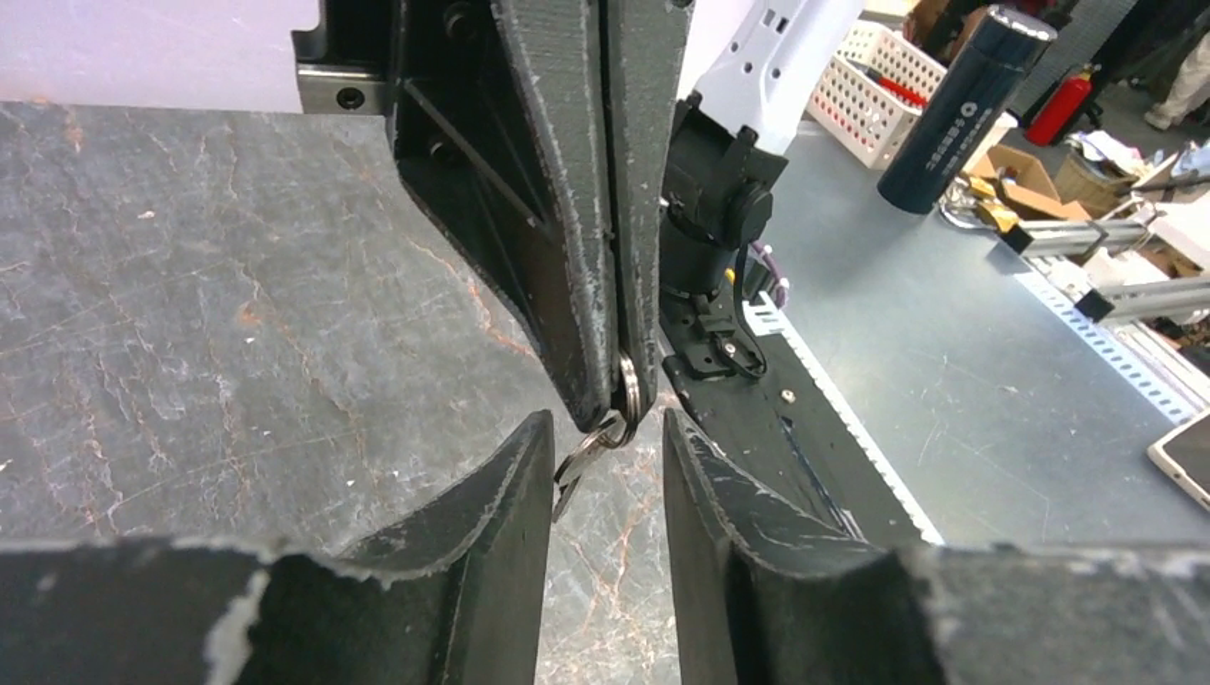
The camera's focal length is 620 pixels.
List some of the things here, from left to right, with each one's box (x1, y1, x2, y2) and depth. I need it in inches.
1. dark blue thermos bottle: [878, 6, 1057, 214]; 24.2 in
2. red fire extinguisher: [1025, 70, 1092, 146]; 125.4 in
3. cardboard box: [1137, 244, 1203, 278]; 31.7 in

